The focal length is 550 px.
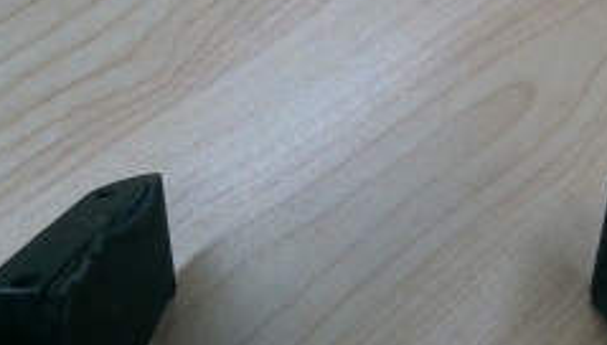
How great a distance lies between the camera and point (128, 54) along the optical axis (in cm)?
13.1

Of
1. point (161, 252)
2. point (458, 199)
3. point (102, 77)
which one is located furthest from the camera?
point (102, 77)

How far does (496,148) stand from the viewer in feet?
0.371

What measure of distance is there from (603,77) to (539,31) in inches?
0.71

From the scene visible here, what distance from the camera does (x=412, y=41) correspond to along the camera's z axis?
0.128m

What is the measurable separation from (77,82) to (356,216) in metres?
0.070

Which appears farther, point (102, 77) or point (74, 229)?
point (102, 77)

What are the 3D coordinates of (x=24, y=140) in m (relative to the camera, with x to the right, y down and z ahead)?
(-0.058, -0.006, 0.121)

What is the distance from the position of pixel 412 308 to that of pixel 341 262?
0.052 ft

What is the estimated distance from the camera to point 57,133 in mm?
122

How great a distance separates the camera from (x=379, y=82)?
0.123 metres

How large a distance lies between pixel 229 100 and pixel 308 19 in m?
0.028

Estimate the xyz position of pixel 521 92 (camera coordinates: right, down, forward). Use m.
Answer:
(0.048, -0.018, 0.120)

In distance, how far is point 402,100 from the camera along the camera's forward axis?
12.0 cm

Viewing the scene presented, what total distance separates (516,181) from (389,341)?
42mm

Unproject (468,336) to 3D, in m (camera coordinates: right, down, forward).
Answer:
(0.030, 0.029, 0.095)

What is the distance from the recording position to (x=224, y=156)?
116mm

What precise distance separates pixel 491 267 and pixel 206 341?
0.054m

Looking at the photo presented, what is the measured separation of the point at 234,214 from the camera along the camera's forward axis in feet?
0.360

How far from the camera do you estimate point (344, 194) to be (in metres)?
0.110

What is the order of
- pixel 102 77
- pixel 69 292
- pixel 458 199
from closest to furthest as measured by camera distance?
pixel 69 292
pixel 458 199
pixel 102 77

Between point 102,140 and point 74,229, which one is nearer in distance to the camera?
point 74,229

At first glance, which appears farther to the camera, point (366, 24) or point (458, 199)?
point (366, 24)
